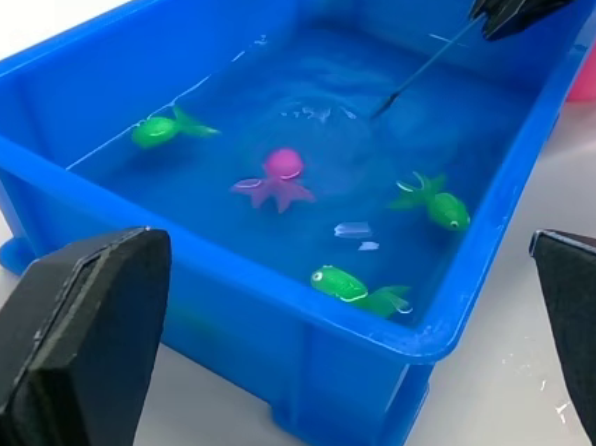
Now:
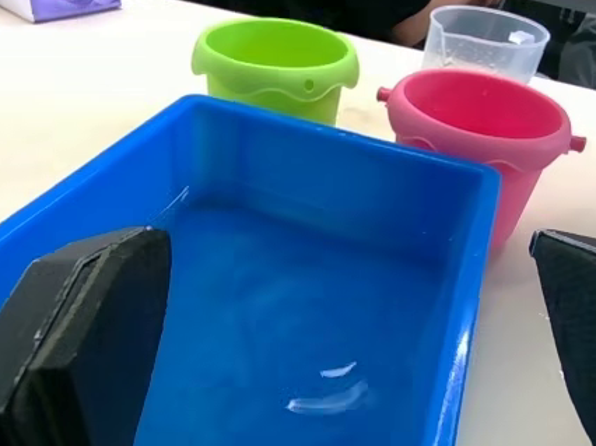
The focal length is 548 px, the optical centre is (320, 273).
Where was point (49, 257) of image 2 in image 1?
on the gripper
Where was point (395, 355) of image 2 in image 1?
[478, 168]
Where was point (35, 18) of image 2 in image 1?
out of view
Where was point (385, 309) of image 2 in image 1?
[477, 132]
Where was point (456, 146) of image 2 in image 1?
out of view
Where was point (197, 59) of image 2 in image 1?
out of view
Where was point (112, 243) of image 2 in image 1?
on the gripper
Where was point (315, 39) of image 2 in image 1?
out of view
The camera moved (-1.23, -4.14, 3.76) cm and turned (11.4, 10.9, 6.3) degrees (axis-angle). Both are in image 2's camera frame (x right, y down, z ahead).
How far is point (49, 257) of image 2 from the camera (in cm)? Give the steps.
Same point in image 1: it moves with the camera, so can't triangulate
Estimated depth ~ 7.2 cm
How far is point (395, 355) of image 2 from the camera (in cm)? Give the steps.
Same point in image 1: (478, 168)
Lens distortion: small
With the camera's turn undone = (478, 168) rotated by (-11.4, -10.9, -6.3) degrees = (362, 270)
Parallax in y = 270 - 355 = -85 px
Pixels from centre = 270 - 273 = -3 px
Depth = (focal length * move down - pixels from centre * move ahead) / parallax = (548 * (-4.14) - (-3) * 3.76) / (-85) = (-2268.72 - (-11.28)) / (-85) = -2257.44 / (-85) = 26.6 cm
